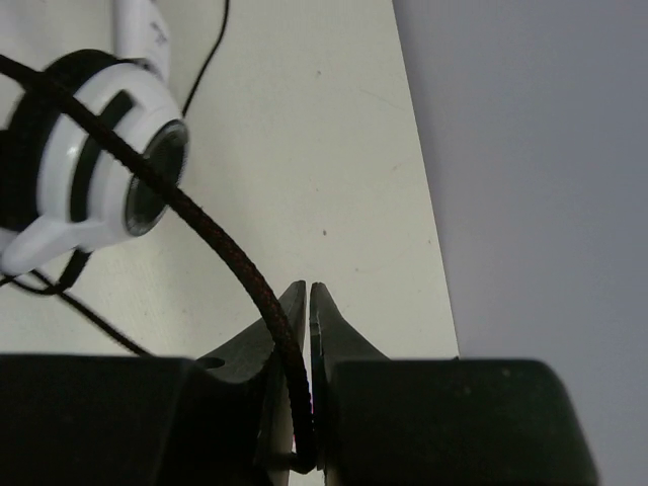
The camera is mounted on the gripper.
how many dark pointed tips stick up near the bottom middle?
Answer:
two
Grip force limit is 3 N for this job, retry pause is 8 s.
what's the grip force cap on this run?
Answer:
3 N
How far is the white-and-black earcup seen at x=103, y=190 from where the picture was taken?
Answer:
Approx. 0.171 m.
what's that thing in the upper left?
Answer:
It's a rounded white and black item that looks like a headset earcup.
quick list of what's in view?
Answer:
headset-like item, dark cords, gripper fingers, pale surface
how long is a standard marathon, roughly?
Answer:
about 42.2 km
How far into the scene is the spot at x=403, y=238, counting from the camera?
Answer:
Approx. 0.596 m.
